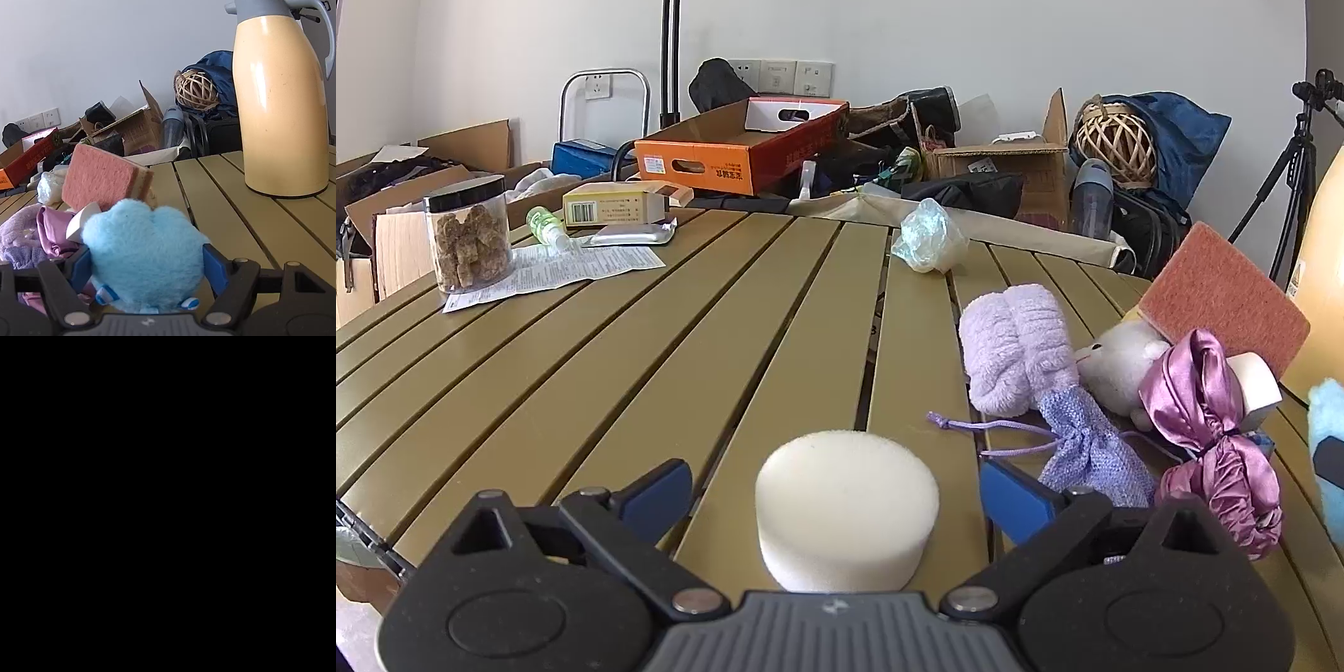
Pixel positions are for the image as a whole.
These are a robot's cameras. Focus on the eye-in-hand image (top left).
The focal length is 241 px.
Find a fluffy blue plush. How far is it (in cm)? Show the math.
Location: (145, 252)
Endpoints: (88, 247), (203, 270)
Apparent size = √((203 - 88)² + (270 - 247)²) = 117 px
Actual size ≈ 6.4 cm
Distance from the camera = focal length × actual size / apparent size = 241 × 6.4 / 117 = 13.2 cm
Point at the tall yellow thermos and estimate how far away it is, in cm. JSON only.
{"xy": [281, 93], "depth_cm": 24.9}
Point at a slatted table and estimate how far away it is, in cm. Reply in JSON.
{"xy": [294, 233], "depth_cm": 22.2}
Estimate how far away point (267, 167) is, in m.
0.301
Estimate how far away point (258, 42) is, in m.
0.245
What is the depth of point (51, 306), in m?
0.061
